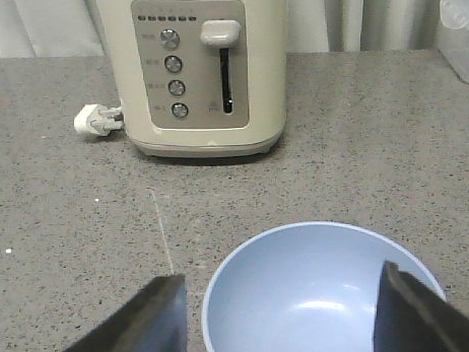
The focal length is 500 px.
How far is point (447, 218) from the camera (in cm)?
40.8
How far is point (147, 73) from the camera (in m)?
0.40
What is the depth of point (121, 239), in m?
0.39
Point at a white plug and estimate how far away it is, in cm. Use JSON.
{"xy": [96, 120], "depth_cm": 48.1}
